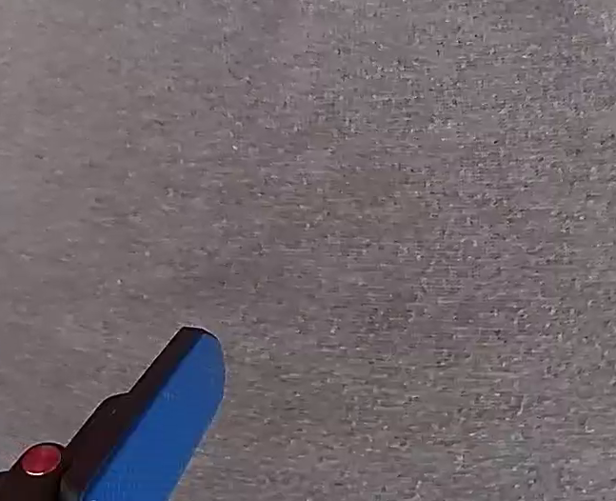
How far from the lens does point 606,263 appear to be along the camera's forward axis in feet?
0.443

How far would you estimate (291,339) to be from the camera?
0.168m

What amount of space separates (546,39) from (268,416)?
13.5 centimetres

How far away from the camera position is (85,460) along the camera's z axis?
7.8cm

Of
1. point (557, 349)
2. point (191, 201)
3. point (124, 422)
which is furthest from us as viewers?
point (191, 201)

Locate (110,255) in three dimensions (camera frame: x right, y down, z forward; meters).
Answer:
(-0.068, 0.003, 0.193)

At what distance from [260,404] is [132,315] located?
5.2 centimetres

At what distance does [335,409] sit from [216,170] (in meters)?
0.078

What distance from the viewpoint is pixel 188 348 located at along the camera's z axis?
10.7cm

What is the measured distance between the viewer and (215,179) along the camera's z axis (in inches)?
6.98

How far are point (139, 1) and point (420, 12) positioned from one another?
0.348 feet

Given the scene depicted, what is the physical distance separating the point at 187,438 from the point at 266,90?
0.108 metres

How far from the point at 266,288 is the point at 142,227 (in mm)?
49

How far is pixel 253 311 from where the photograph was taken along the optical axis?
0.173m

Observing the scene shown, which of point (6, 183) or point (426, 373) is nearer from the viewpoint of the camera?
point (426, 373)

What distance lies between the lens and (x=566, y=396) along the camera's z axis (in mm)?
140

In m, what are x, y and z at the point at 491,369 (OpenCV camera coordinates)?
(0.047, 0.032, 0.147)

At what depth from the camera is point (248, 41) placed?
175 mm

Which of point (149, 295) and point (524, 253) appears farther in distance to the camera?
point (149, 295)

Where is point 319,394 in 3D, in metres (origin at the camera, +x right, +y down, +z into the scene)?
(0.002, 0.041, 0.165)

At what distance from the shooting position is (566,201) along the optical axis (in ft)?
0.455

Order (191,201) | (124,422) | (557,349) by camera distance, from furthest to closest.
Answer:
(191,201)
(557,349)
(124,422)

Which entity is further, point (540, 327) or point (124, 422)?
point (540, 327)
